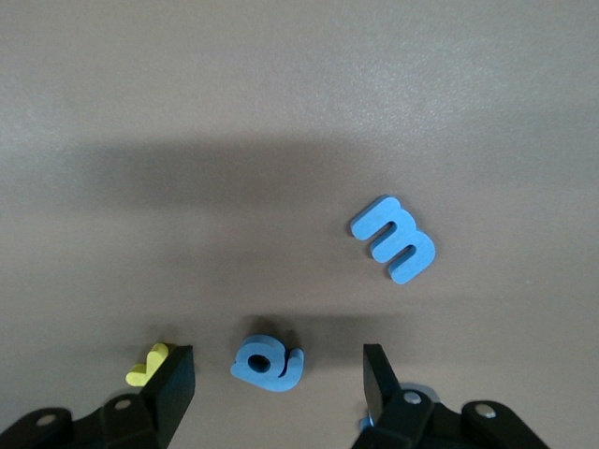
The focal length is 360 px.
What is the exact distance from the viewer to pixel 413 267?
159 mm

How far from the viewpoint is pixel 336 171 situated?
15.8cm

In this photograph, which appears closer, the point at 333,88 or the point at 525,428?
the point at 525,428

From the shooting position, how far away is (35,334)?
0.598ft

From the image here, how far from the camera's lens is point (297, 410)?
7.41 inches

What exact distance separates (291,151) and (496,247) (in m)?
0.102

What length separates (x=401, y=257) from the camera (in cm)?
16.4

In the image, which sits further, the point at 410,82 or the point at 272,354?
the point at 272,354

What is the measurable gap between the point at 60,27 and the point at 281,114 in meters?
0.097

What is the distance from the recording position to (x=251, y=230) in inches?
6.53

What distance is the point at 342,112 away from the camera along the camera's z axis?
152 mm

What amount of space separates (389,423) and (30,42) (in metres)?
0.195

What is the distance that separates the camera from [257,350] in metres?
0.172

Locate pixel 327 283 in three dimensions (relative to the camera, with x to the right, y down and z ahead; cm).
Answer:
(1.2, 2.7, 17.1)

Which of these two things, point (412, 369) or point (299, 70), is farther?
point (412, 369)

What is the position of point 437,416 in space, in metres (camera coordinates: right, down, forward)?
(0.040, 0.056, 0.106)

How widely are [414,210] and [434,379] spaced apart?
8.8cm
